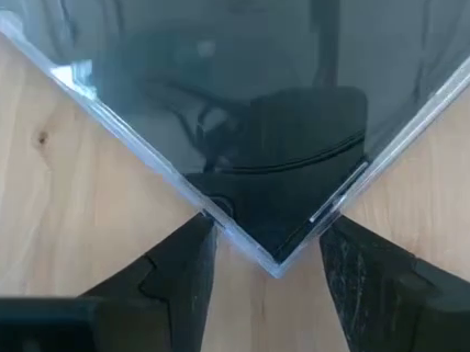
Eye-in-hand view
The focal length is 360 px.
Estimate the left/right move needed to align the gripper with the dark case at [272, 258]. I need to move sideways to line up with the dark case at [272, 258], and the move is 0.001 metres to the right.
